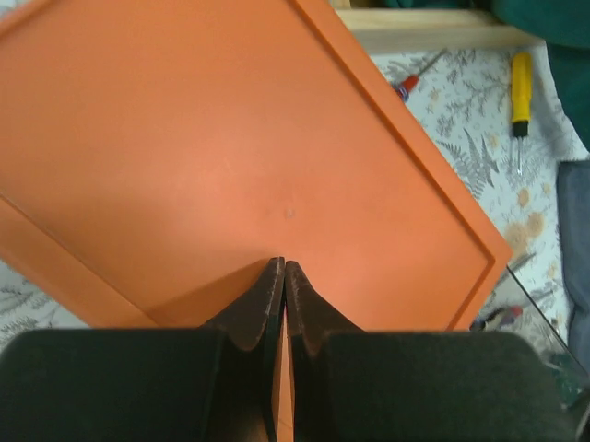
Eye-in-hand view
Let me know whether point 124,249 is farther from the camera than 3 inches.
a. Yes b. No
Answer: a.
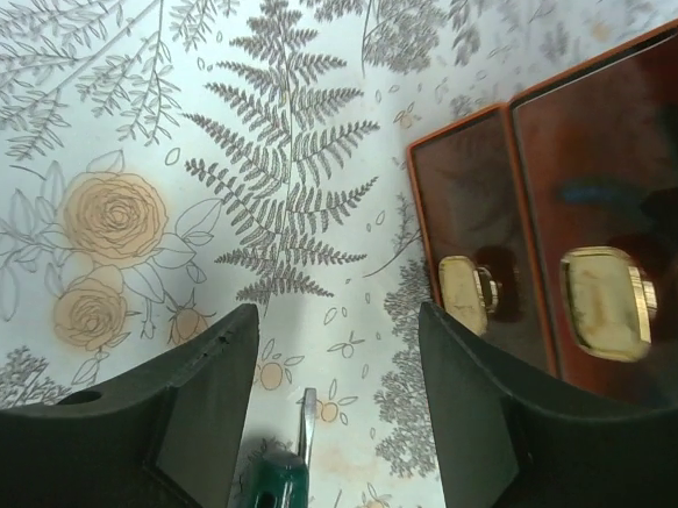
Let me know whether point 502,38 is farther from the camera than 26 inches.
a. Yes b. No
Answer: b.
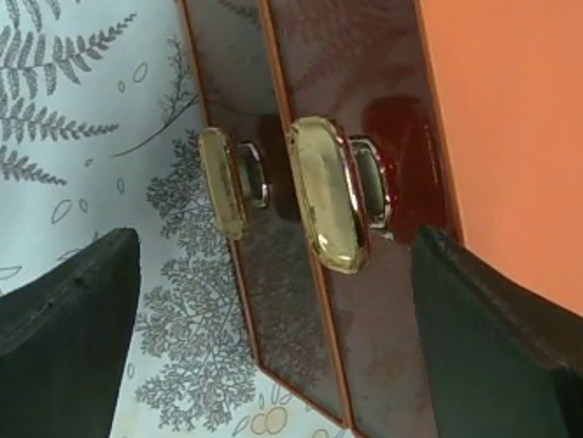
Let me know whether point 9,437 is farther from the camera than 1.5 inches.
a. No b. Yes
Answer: b.
